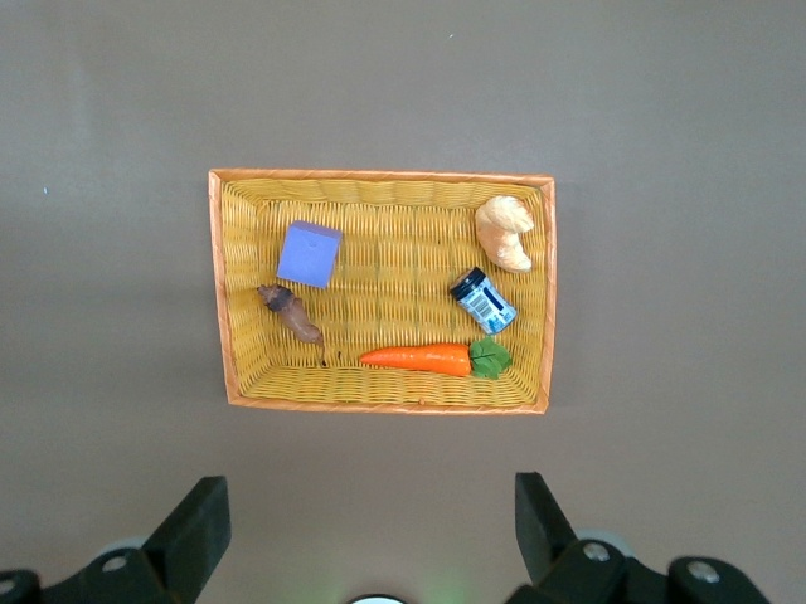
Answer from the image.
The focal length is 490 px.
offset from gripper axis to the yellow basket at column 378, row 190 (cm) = 1.7 to the left; 14.3 up
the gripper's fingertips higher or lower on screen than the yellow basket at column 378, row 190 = lower
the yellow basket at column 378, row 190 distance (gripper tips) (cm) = 44.4
